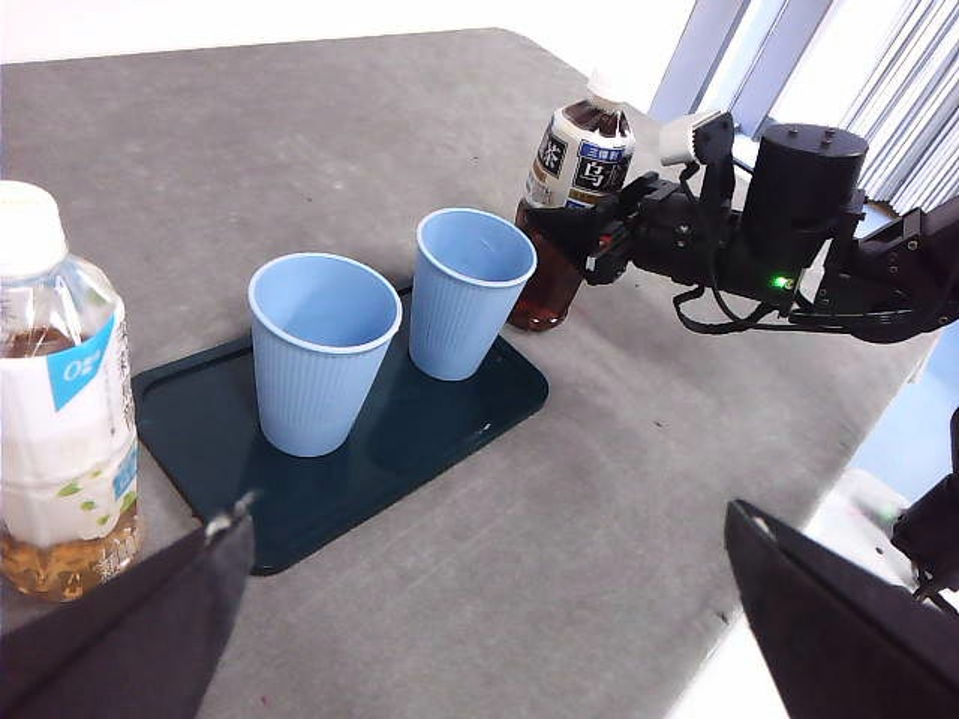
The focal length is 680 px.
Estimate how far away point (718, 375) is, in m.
0.629
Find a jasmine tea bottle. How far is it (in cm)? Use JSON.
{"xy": [60, 405], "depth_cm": 24.6}
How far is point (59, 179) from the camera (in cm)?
55.5
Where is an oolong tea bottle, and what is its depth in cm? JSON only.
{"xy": [579, 196], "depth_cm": 50.9}
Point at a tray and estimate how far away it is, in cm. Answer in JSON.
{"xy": [451, 435], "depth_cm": 48.2}
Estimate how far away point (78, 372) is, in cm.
24.2
